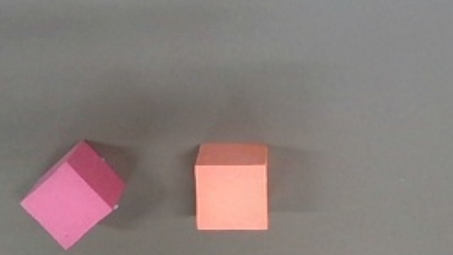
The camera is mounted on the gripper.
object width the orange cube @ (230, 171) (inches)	2
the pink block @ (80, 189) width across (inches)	3
